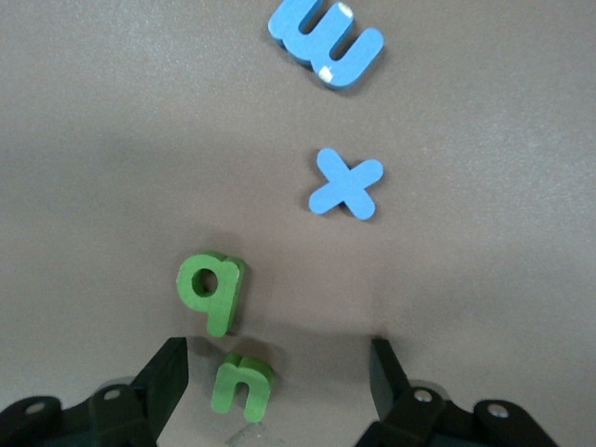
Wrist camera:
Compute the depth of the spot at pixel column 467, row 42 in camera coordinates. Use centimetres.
About 12.6 centimetres.

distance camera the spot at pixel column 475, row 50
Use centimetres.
It's roughly 12.6 centimetres from the lens.

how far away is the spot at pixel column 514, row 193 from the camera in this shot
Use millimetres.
Roughly 133 millimetres.

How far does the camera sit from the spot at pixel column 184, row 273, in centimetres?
I'd say 14.0 centimetres.

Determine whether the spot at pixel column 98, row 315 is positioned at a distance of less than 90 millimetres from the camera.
No

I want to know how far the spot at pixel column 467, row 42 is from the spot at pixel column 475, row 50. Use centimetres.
Roughly 0.4 centimetres.

